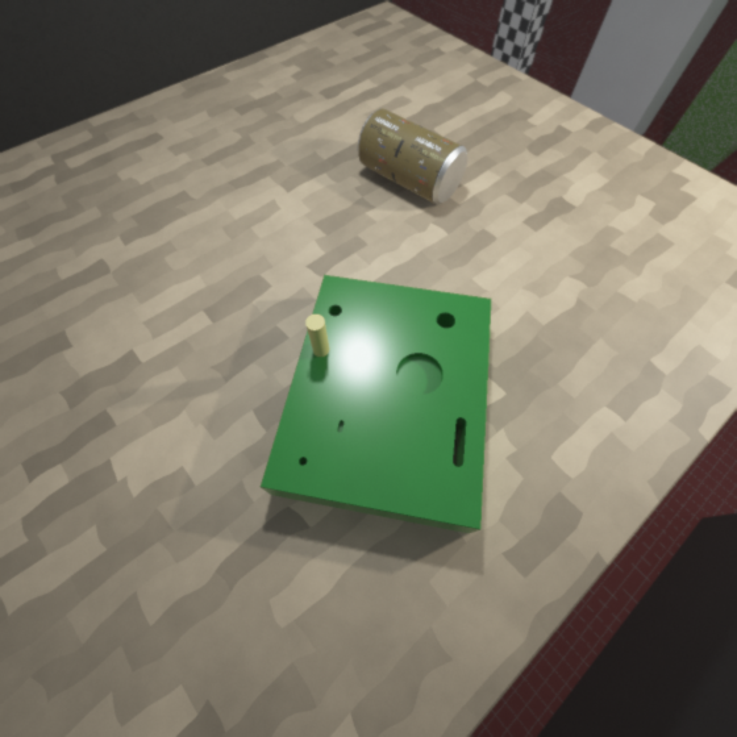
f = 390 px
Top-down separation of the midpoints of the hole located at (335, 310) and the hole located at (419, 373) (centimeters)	10
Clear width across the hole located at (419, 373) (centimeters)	4
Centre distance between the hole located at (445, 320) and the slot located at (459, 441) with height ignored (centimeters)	11
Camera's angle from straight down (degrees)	27
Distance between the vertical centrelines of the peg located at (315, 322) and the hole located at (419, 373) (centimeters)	9
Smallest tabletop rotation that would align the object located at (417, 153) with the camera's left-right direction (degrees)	40
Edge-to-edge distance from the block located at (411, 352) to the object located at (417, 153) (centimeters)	14
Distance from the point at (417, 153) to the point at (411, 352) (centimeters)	25
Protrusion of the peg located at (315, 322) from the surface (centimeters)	4
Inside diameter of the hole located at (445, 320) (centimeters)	2
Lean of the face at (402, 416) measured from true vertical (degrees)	90
